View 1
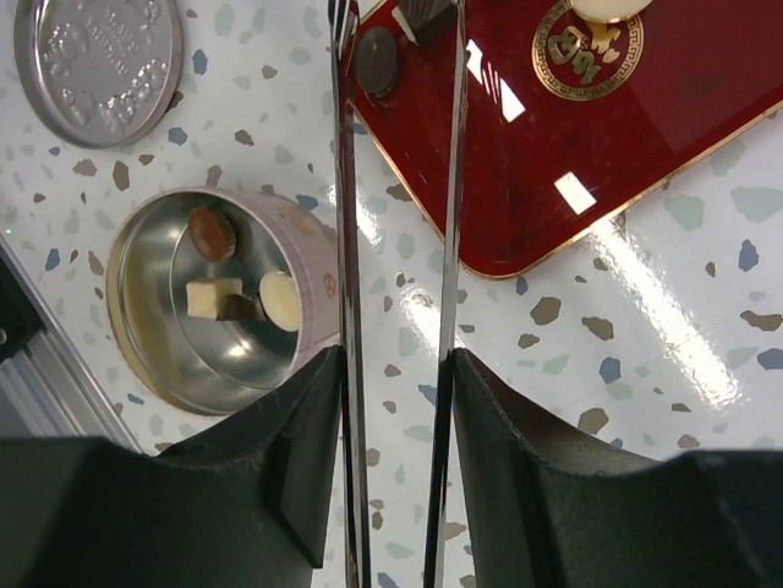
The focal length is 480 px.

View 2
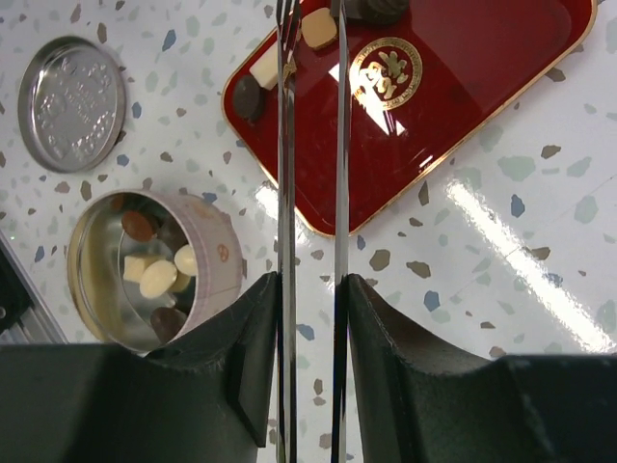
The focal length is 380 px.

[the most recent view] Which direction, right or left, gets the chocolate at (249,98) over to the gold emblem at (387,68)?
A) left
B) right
B) right
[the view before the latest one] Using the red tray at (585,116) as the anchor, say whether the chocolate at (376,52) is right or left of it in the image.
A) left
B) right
A) left
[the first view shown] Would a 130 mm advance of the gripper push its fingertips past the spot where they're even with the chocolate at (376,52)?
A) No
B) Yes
A) No
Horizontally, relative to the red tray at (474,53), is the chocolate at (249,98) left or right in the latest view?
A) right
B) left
B) left
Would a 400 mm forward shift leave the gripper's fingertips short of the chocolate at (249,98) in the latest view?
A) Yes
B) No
B) No
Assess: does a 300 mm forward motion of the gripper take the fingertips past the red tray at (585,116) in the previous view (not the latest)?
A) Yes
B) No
A) Yes
